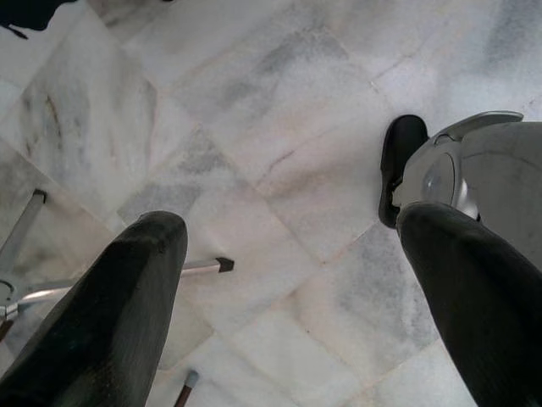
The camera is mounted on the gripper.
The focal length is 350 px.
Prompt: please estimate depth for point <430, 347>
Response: That's 0.660 m.

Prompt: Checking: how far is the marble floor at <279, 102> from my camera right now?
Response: Approximately 0.612 m.

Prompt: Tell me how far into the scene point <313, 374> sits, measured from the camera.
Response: Estimated at 0.714 m.

